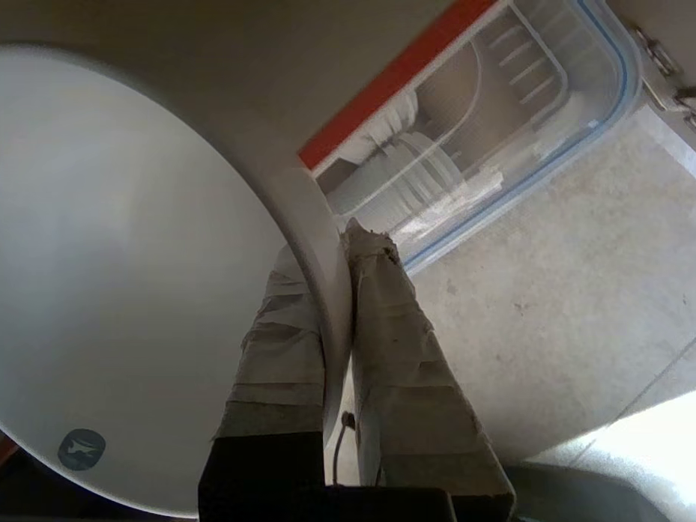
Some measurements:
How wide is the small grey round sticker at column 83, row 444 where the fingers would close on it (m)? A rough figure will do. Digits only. 0.01
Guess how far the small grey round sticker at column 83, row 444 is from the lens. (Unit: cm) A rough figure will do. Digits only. 13
